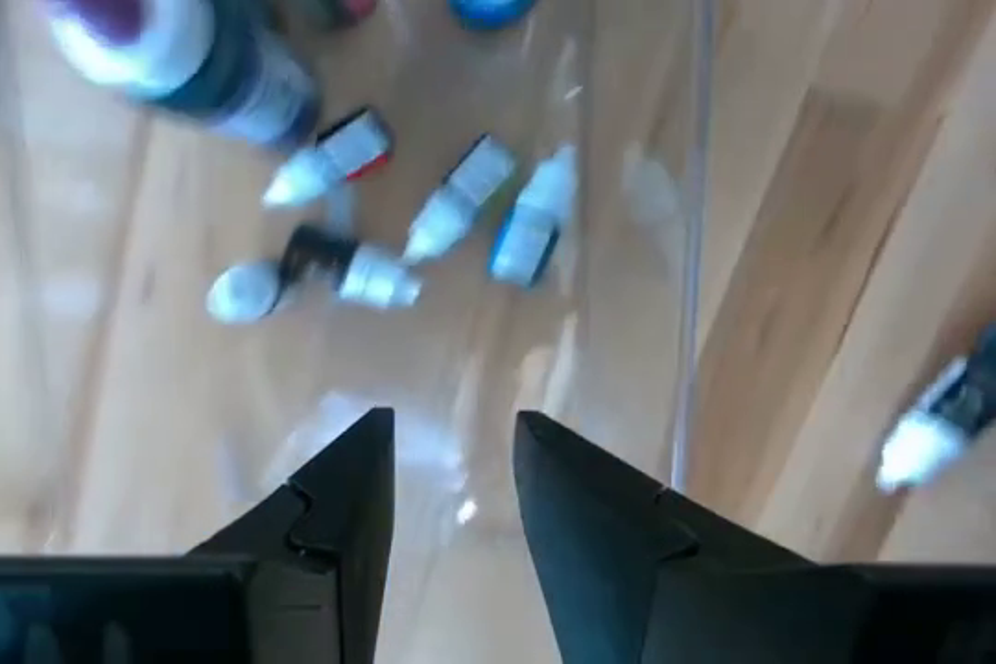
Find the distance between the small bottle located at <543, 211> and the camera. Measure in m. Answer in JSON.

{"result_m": 0.213}

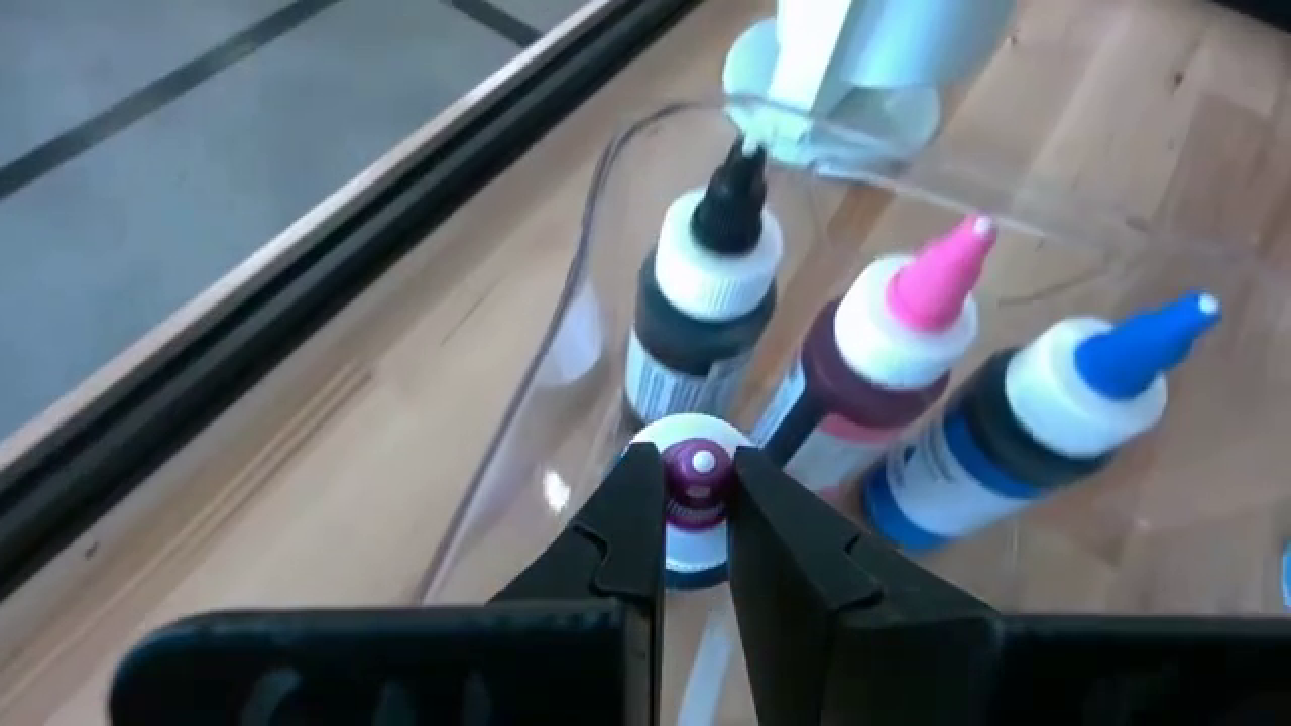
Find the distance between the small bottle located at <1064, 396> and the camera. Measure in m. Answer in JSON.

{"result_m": 0.132}

